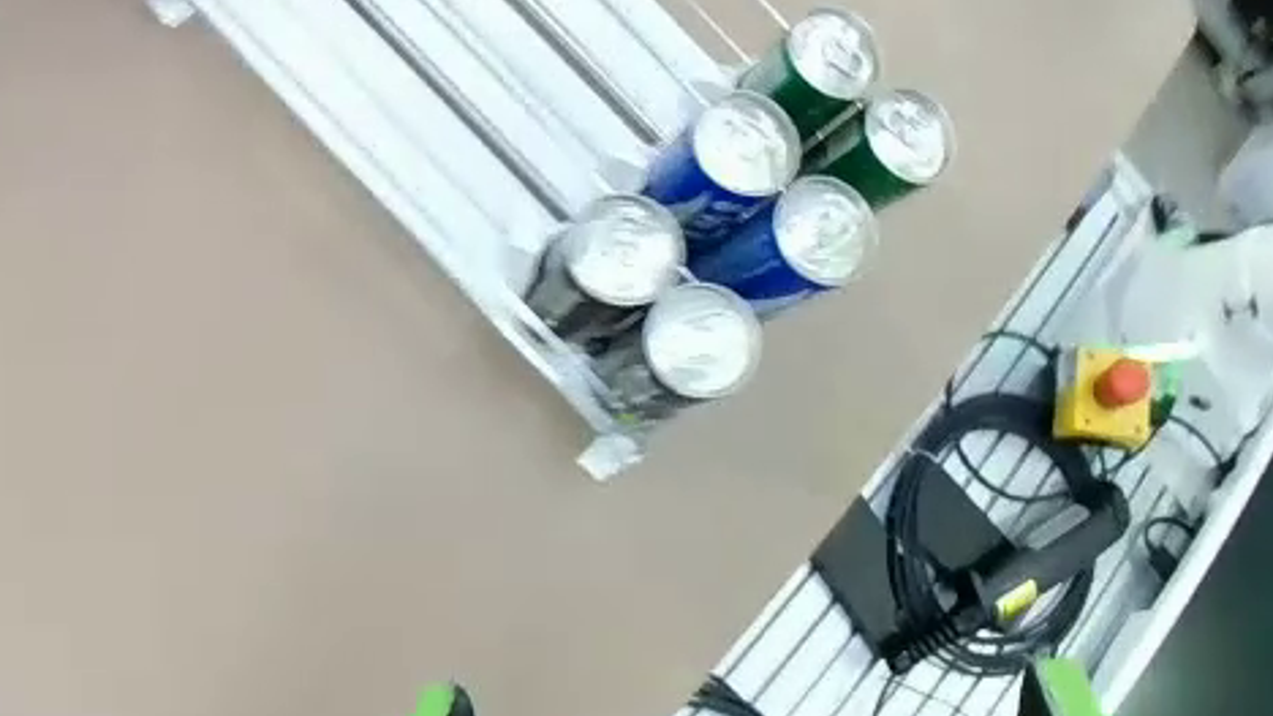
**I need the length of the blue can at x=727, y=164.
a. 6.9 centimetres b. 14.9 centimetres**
a

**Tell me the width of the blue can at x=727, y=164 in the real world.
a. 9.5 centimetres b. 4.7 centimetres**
b

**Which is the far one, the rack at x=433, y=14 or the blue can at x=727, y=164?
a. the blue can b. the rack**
b

